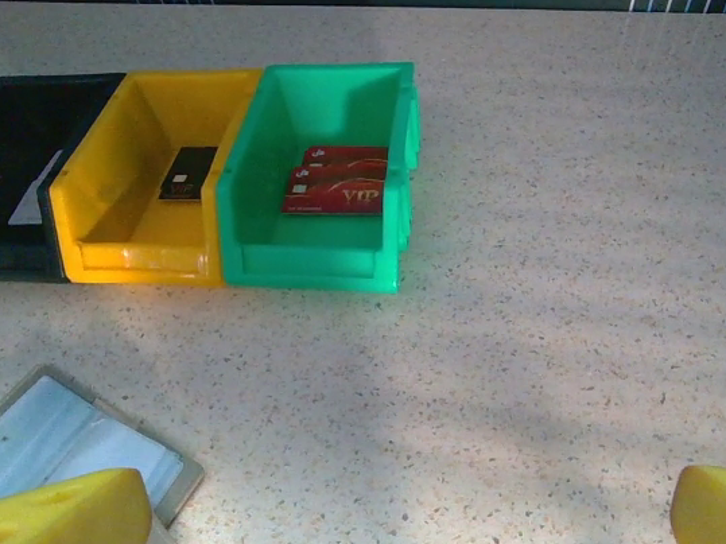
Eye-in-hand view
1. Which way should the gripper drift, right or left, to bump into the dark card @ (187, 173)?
left
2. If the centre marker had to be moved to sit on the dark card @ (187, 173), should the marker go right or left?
left
